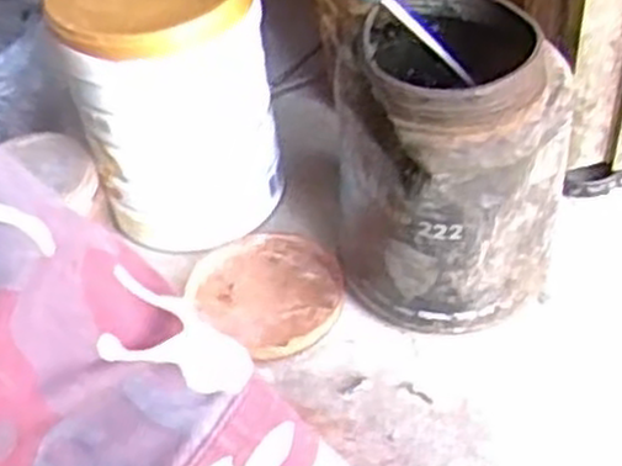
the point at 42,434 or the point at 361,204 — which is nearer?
the point at 42,434

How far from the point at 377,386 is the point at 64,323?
35.0cm

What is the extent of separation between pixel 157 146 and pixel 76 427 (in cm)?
39.4

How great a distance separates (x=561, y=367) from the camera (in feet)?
1.88

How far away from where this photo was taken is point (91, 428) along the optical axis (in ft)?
0.79

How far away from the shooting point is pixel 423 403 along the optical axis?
0.56 metres

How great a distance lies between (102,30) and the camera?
0.56 metres

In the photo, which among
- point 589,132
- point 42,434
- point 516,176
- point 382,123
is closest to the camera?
point 42,434

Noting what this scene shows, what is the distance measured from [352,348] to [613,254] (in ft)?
0.59

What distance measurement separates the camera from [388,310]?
59.1 cm

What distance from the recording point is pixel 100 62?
1.838ft

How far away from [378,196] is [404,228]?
0.079 feet

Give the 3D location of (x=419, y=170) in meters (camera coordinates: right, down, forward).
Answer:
(0.056, -0.032, 0.500)

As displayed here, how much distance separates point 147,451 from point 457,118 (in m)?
0.30

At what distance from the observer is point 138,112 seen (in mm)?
592

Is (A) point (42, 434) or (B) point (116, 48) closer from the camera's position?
(A) point (42, 434)

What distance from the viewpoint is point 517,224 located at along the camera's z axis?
0.55 m

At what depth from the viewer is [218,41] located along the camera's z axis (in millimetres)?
573

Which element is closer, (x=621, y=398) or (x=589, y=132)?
(x=621, y=398)

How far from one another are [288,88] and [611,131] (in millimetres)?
271

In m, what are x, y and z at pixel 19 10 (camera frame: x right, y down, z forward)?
(-0.258, -0.197, 0.864)

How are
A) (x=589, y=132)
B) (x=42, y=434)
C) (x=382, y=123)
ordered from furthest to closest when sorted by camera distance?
(x=589, y=132) → (x=382, y=123) → (x=42, y=434)

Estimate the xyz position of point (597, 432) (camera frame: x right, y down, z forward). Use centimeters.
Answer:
(16.2, 11.2, 54.2)
